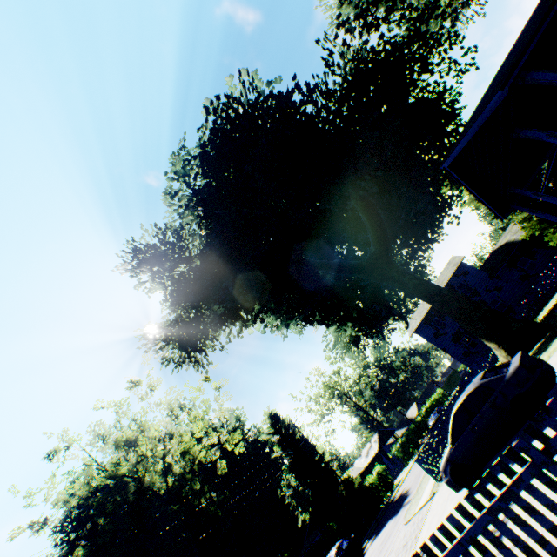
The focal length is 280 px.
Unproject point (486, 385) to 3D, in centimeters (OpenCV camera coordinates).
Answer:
(617, 316, 824)

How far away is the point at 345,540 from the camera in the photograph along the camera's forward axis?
2102cm

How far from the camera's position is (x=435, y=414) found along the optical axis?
28.0 meters

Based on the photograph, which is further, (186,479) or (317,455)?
(317,455)

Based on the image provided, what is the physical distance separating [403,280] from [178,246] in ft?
52.3

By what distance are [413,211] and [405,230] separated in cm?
290

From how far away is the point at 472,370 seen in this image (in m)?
26.2

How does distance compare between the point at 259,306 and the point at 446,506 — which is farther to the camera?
the point at 259,306

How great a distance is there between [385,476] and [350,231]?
33.1m

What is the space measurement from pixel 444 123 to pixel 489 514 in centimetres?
2124

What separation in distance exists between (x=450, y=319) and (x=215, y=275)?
2846 cm

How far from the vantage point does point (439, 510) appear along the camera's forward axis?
34.2 feet

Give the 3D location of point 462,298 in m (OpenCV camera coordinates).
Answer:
(12.23, 1.30, 18.50)

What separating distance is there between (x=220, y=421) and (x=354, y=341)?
41.7 meters

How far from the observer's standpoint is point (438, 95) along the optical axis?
56.3 feet

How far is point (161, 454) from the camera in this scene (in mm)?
23188

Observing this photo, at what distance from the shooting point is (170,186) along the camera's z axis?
1933 centimetres

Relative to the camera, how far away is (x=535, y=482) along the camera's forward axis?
18.3ft

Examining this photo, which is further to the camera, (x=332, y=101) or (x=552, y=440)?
(x=332, y=101)

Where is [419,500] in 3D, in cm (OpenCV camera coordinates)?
(728, 1151, 1442)

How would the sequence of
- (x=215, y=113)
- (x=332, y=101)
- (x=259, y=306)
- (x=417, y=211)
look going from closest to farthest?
(x=215, y=113), (x=332, y=101), (x=417, y=211), (x=259, y=306)

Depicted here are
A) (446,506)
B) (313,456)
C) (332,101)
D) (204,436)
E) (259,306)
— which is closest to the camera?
(446,506)

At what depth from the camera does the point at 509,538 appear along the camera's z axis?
315 centimetres
